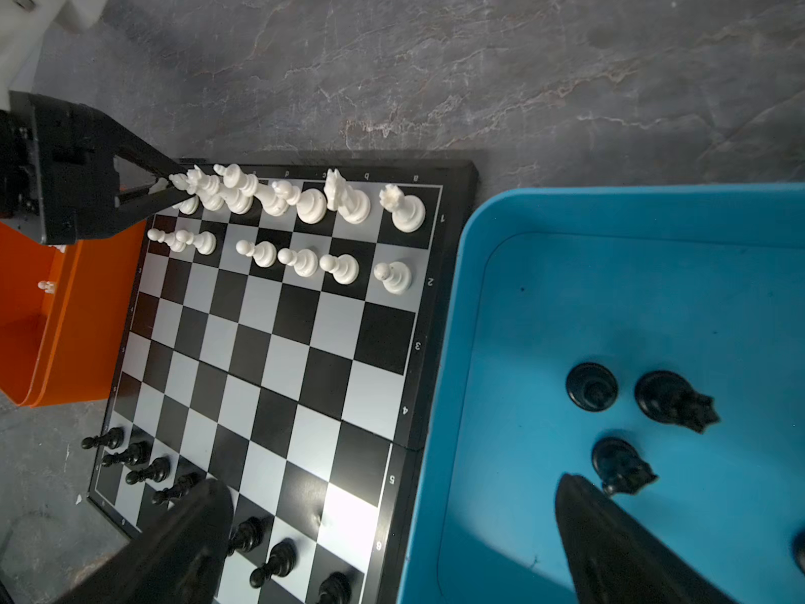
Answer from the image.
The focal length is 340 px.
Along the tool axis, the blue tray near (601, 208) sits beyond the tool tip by 5.9 centimeters.
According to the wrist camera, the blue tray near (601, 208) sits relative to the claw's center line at 6.0 centimeters up.
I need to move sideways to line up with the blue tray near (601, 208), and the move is 7.6 centimeters to the right.
